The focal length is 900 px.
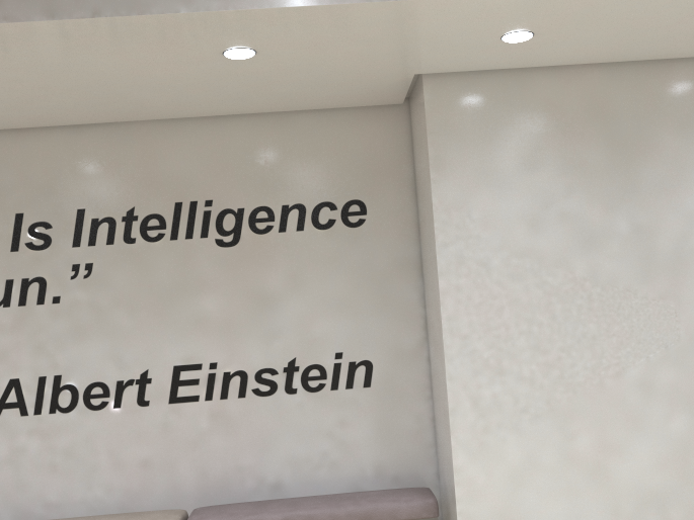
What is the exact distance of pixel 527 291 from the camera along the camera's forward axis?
6.22 metres

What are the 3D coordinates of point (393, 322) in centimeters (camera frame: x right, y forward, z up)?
(37, 702, -49)

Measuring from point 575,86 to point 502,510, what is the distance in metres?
3.01

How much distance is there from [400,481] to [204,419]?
1605 millimetres

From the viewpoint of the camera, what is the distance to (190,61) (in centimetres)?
555

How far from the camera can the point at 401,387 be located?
22.9 feet

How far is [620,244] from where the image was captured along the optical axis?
20.5 ft

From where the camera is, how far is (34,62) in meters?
5.35

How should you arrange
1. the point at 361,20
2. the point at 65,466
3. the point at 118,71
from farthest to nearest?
1. the point at 65,466
2. the point at 118,71
3. the point at 361,20

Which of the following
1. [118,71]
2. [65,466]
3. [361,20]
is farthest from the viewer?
[65,466]

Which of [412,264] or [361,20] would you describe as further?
[412,264]

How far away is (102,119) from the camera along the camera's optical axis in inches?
271

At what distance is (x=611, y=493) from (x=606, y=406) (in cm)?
61

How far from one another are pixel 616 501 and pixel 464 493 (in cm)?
107

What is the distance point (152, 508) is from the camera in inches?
271

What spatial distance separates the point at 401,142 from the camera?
7115mm

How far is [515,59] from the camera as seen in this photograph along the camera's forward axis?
602 centimetres

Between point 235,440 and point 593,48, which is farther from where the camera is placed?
point 235,440

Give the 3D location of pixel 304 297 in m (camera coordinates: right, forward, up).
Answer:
(-0.33, 7.01, -0.30)

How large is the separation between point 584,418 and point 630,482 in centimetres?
56

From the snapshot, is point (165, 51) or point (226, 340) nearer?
point (165, 51)

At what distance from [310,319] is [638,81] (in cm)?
298

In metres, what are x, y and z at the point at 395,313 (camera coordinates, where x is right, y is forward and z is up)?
(0.38, 7.03, -0.42)
